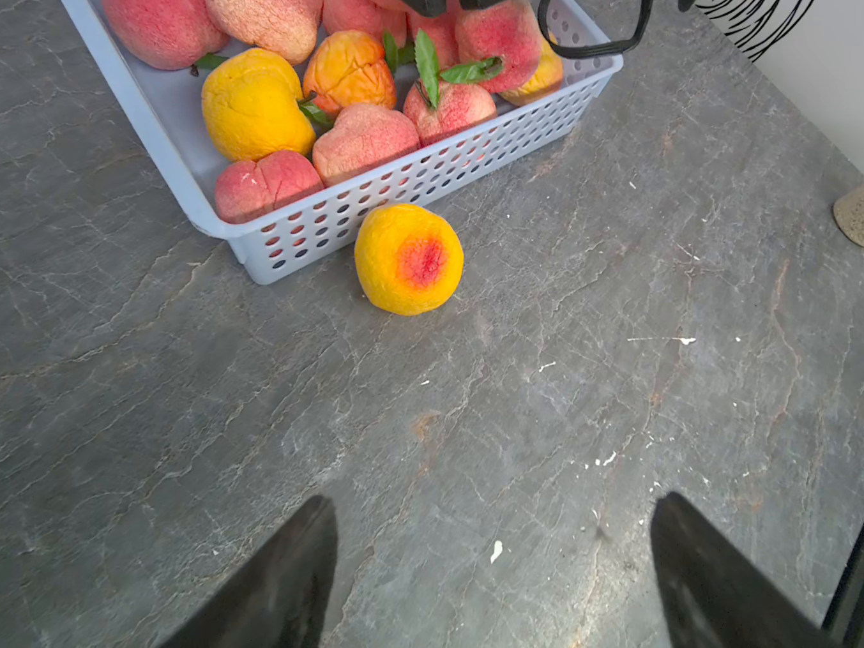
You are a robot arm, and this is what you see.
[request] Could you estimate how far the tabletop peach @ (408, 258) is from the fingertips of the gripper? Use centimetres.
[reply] about 17.8 cm
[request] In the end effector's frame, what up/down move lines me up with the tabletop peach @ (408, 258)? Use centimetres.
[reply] 2.3 cm down
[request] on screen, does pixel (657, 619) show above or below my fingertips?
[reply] below
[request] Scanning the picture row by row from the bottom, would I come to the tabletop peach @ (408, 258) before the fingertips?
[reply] no
